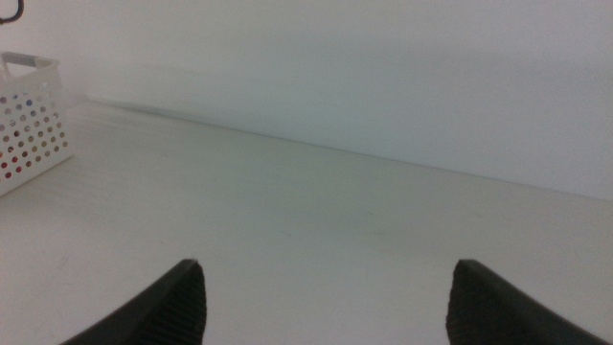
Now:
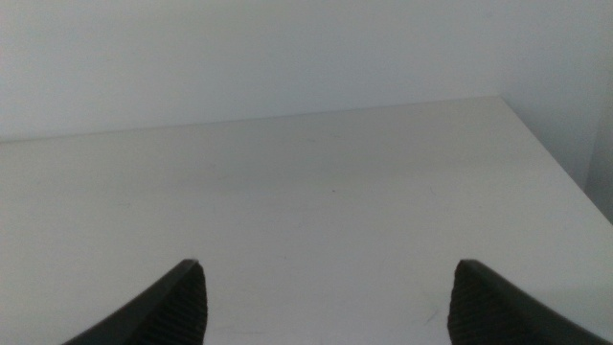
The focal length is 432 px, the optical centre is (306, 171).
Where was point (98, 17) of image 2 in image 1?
[298, 39]
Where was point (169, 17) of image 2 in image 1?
[364, 53]
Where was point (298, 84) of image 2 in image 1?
[475, 146]
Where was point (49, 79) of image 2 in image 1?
[239, 81]
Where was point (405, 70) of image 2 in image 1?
[606, 164]
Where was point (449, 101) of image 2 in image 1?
out of view
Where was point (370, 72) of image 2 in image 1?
[563, 155]
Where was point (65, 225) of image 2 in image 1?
[233, 241]
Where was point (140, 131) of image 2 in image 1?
[305, 149]
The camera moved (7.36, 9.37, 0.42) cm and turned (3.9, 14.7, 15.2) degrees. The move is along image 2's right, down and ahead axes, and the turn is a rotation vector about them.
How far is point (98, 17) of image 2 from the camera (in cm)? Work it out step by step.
Match in image 1: (298, 39)
Lens distortion: small
With the camera's turn undone = (298, 39) rotated by (-3.9, -14.7, -15.2) degrees = (154, 87)
Disparity in y = 87 − 17 = 70 px
Pixels from centre = 87 − 171 = -84 px
Depth = (focal length × move down − pixels from centre × move ahead) ÷ disparity = (432 × 9.37 − (-84) × 0.42) ÷ 70 = (4047.84 − (-35.28)) ÷ 70 = 4083.12 ÷ 70 = 58.3 cm
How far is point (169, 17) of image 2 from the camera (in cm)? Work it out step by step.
Match in image 1: (364, 53)
Lens distortion: small
With the camera's turn undone = (364, 53) rotated by (-3.9, -14.7, -15.2) degrees = (225, 87)
Disparity in y = 87 − 17 = 70 px
Pixels from centre = 87 − 171 = -84 px
Depth = (focal length × move down − pixels from centre × move ahead) ÷ disparity = (432 × 9.37 − (-84) × 0.42) ÷ 70 = (4047.84 − (-35.28)) ÷ 70 = 4083.12 ÷ 70 = 58.3 cm
